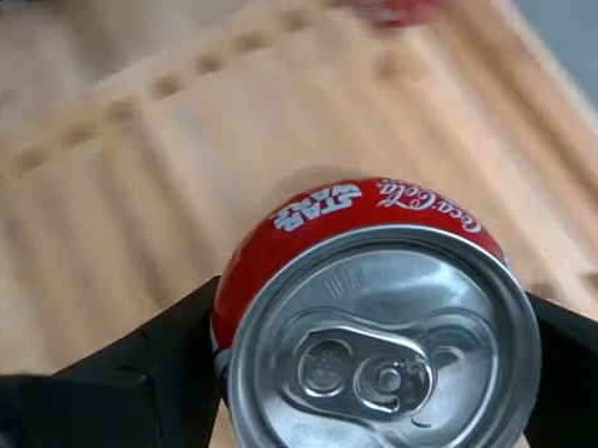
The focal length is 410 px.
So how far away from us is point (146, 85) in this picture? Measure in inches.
9in.
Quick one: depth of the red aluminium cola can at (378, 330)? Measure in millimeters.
68mm.
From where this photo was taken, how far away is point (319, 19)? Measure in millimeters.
231mm.
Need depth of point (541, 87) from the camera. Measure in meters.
0.21m.
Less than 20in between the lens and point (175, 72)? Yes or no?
Yes.
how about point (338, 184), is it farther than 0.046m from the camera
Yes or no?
Yes.
